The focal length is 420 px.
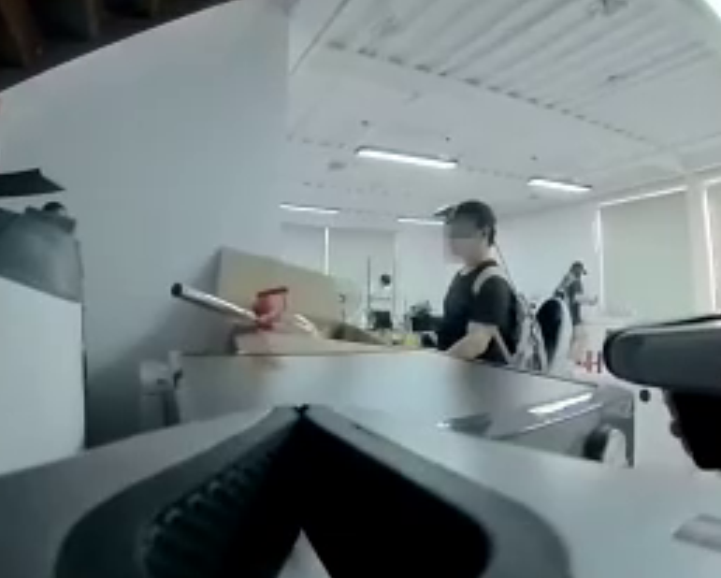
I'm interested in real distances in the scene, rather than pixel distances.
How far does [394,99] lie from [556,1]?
1.656 metres

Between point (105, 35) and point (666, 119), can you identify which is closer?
point (105, 35)

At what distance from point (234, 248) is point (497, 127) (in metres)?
3.478

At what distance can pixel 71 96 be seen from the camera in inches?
53.71

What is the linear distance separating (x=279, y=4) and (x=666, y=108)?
4.098m

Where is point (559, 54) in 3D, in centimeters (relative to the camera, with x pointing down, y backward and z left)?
(-174.3, -285.3, -160.5)

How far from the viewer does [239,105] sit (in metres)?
1.769

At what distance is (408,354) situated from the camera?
0.979 m

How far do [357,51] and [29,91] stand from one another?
90.33 inches

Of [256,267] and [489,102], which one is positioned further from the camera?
[489,102]

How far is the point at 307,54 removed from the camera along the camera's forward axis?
2419 millimetres

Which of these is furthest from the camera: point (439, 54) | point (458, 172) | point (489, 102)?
point (458, 172)

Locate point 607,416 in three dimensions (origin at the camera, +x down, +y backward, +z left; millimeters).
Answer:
(180, -548, -331)

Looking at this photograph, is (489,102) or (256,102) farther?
(489,102)

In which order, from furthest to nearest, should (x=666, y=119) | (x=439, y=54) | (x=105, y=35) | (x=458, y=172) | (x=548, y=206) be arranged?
(x=548, y=206)
(x=458, y=172)
(x=666, y=119)
(x=439, y=54)
(x=105, y=35)

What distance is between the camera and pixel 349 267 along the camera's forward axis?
5401 mm

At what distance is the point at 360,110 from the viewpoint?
376.4cm

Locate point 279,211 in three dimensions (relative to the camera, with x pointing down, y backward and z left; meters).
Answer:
(-0.358, -1.930, 0.380)

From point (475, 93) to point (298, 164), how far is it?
207.4 cm

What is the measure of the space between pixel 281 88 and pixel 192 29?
52.1 centimetres

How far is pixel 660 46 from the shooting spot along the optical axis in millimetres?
2586

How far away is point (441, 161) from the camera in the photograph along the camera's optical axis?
484.6 centimetres

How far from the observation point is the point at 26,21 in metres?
1.027
